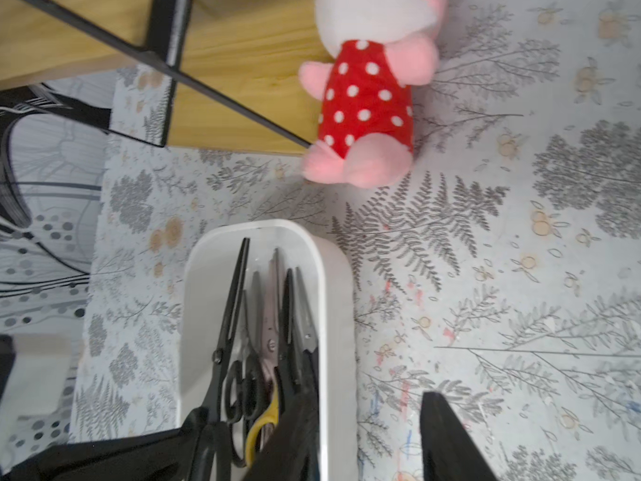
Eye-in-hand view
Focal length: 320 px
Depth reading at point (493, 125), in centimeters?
about 22.4 centimetres
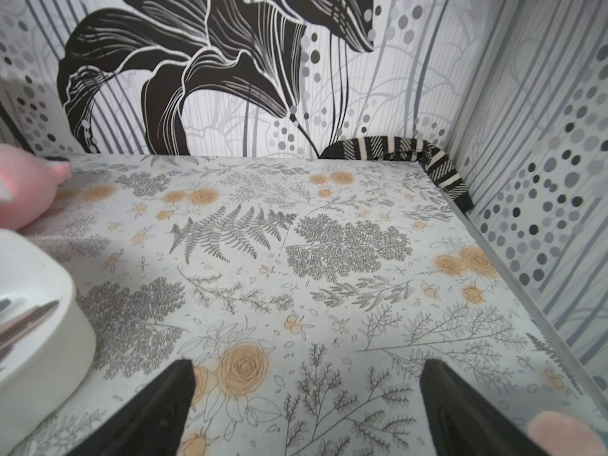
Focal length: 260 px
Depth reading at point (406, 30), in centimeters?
about 38.7 centimetres
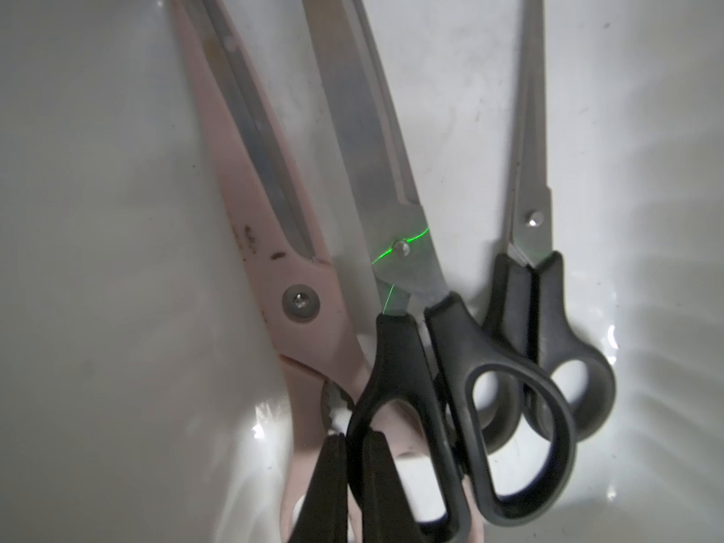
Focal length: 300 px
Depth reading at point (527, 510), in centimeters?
about 8.9 centimetres
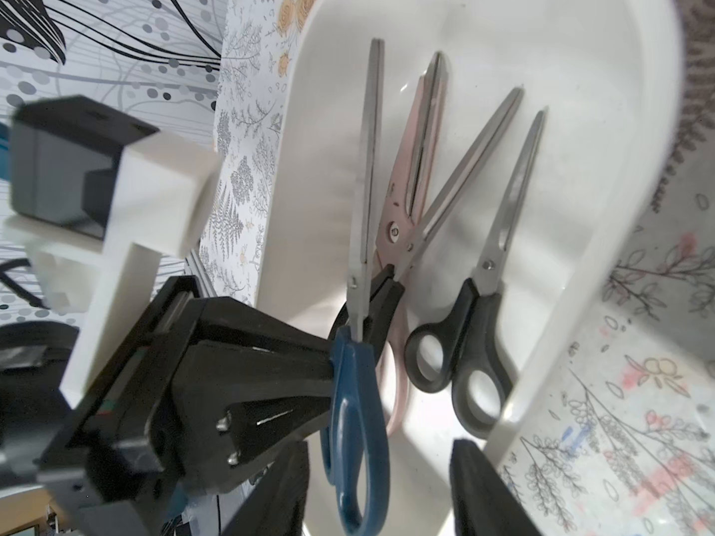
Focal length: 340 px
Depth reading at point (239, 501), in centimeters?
about 46.1 centimetres
